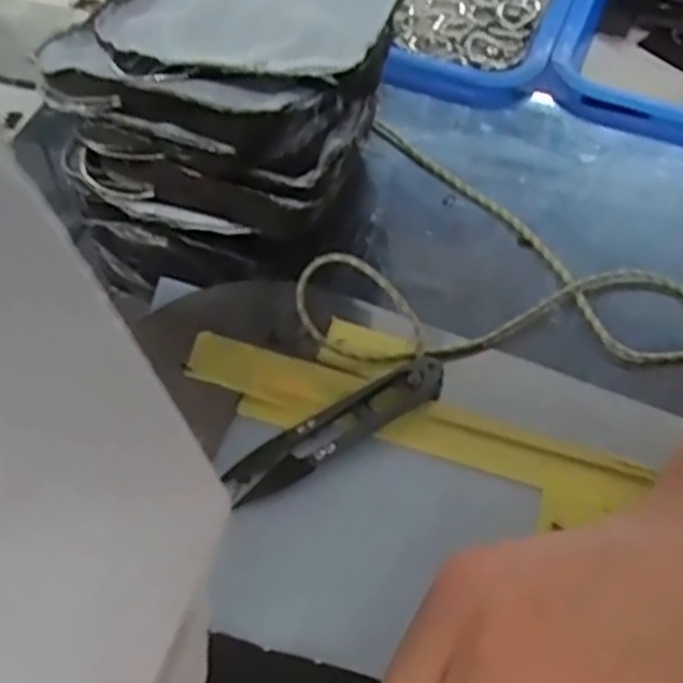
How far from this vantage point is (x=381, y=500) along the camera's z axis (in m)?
0.309

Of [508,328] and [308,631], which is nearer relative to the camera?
[308,631]

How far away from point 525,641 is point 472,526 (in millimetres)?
147

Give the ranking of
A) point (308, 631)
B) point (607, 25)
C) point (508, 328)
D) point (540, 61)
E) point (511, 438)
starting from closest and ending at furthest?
point (308, 631), point (511, 438), point (508, 328), point (540, 61), point (607, 25)

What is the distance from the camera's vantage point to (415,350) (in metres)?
0.344

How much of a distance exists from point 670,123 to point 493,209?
0.133m

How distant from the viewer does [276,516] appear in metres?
0.302

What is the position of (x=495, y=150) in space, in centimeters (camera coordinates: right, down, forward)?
(8.8, -10.9, 43.7)

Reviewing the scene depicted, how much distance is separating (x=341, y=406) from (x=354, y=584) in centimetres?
7.5

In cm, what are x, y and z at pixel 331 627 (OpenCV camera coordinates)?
(-0.4, 10.8, 28.9)

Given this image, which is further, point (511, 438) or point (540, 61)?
point (540, 61)

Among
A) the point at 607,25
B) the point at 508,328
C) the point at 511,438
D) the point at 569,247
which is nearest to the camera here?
the point at 511,438

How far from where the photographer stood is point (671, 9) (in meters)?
0.523

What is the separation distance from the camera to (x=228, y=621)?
0.280m

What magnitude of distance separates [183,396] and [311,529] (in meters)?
0.082

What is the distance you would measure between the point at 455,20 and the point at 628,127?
0.153 m

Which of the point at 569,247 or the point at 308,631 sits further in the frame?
the point at 569,247

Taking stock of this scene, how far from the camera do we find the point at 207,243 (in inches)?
15.53

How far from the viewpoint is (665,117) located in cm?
44.7

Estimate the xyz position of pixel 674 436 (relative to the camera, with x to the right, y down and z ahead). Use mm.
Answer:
(144, 41, 329)

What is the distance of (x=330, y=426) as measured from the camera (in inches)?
12.76

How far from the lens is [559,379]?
343mm

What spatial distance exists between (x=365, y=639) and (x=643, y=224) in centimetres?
26.2
